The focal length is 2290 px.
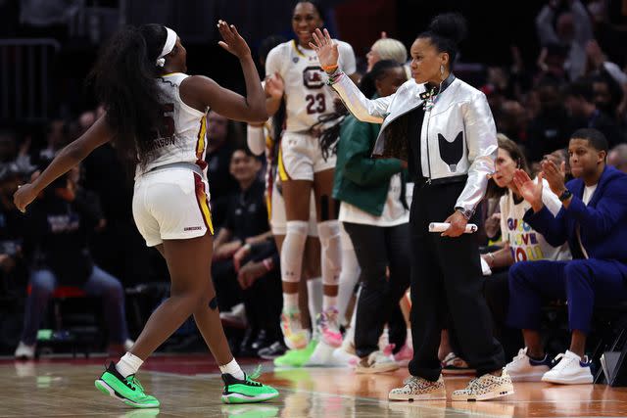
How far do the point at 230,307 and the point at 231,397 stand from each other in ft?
28.4

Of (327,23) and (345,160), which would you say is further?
(327,23)

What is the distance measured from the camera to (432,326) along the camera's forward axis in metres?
12.1

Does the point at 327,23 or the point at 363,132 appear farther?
the point at 327,23

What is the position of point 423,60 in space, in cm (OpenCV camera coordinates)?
(58, -78, 1202)

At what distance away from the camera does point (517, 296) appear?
47.9 feet

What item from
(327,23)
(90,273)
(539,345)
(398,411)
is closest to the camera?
(398,411)

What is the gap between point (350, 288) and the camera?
1673 cm

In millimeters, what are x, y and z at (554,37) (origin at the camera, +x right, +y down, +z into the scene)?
(2875, -2049, 27359)

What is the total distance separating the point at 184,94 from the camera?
11.7 meters

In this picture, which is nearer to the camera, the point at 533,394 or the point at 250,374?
the point at 533,394

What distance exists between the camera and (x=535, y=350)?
14734 mm

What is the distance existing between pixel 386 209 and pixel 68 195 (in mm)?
5493

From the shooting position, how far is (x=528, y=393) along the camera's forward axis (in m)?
12.9

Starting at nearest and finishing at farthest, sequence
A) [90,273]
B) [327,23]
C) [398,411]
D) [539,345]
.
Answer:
1. [398,411]
2. [539,345]
3. [90,273]
4. [327,23]

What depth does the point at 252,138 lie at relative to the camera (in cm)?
1787

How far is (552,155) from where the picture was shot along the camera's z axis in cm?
1589

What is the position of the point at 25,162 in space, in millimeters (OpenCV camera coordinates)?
(-2882, -471, 22937)

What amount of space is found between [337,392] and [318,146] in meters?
4.03

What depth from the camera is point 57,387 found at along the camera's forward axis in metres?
13.9

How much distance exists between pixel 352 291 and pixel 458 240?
17.5ft

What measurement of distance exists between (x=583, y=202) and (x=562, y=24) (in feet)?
40.8

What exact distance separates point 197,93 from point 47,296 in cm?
873
